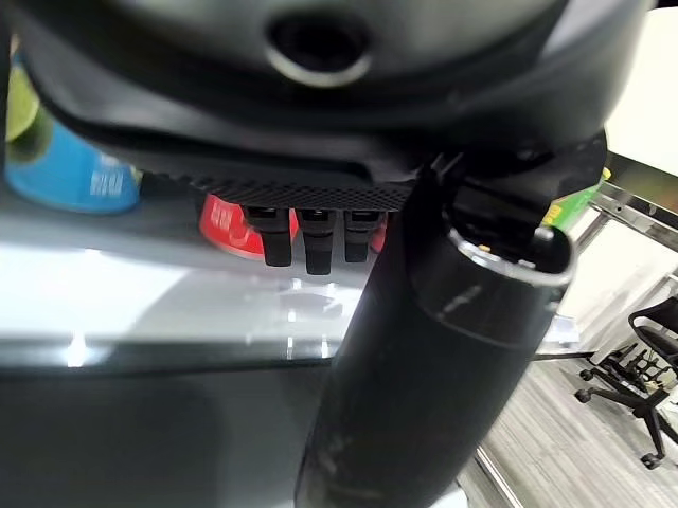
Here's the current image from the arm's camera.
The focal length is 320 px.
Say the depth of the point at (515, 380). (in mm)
63 mm
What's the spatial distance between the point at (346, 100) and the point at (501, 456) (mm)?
1207 mm
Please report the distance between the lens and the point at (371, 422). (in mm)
70 mm
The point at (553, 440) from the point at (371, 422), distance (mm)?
1454 mm
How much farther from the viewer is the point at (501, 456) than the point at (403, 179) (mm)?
918 mm
